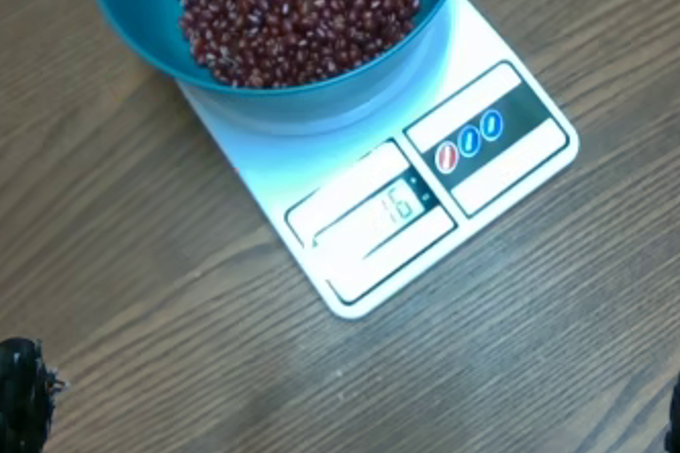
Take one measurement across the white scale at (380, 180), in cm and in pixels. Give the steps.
Physical size ≈ 15.1 cm
Edge pixels: (263, 208), (504, 43)
Size in the image = √((504 − 263)² + (208 − 43)²) = 292 px
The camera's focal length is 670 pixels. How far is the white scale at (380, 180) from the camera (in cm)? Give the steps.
Distance = focal length × physical size ÷ size in the image = 670 × 15.1 ÷ 292 = 34.6 cm
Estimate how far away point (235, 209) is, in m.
0.351
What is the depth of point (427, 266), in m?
0.323
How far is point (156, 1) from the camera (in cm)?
32.8
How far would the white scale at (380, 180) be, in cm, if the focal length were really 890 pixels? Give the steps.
Distance = focal length × physical size ÷ size in the image = 890 × 15.1 ÷ 292 = 46.0 cm
